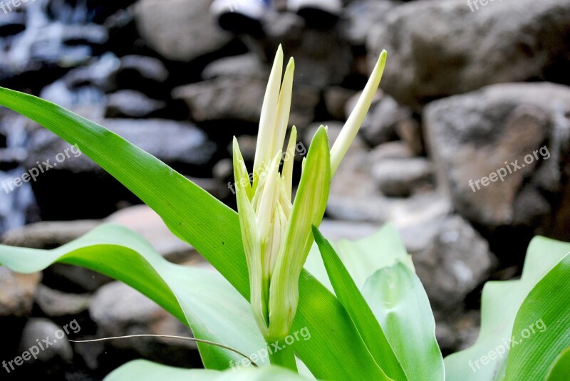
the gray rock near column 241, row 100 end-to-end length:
9.5 inches
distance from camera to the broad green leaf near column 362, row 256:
16.6 inches
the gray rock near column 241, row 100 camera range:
47.9 inches
